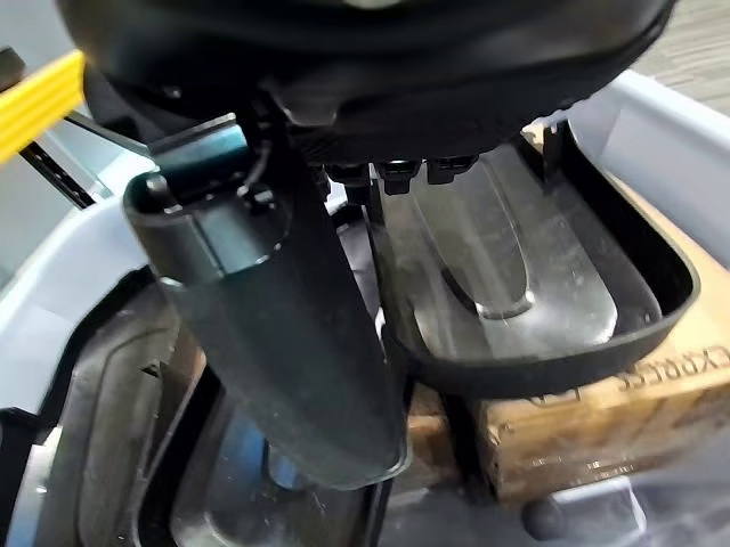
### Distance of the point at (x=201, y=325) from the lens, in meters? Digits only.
0.063

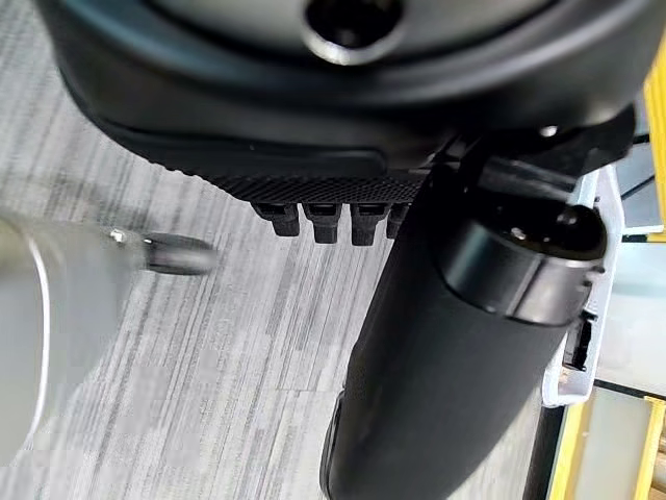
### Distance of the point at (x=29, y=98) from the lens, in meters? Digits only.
0.417

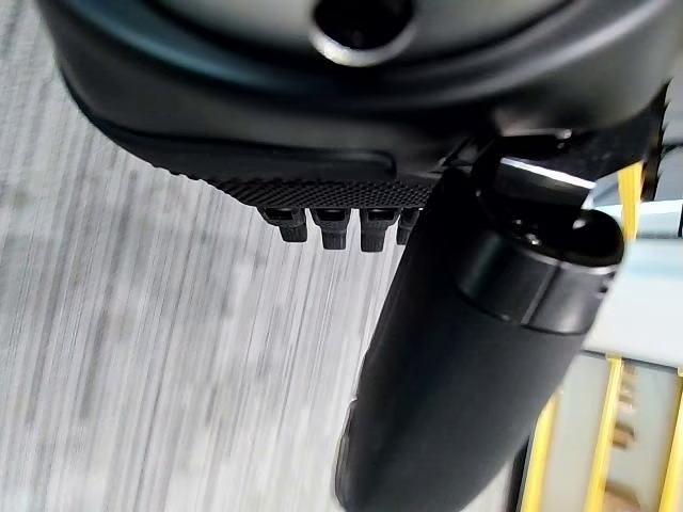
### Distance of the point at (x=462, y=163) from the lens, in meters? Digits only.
0.064

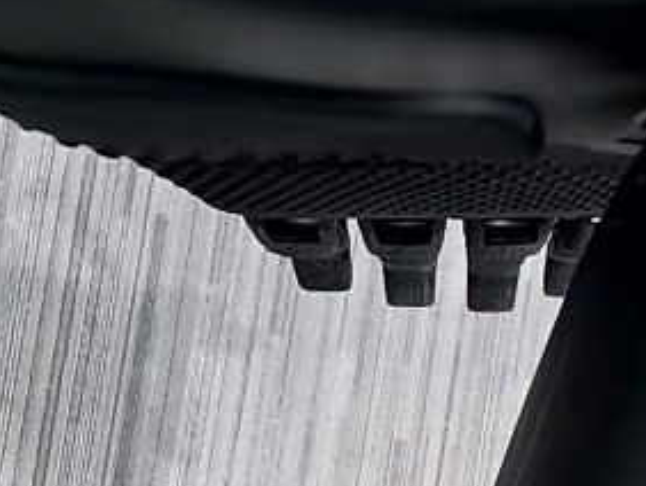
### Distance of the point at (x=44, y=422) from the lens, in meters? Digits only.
0.624

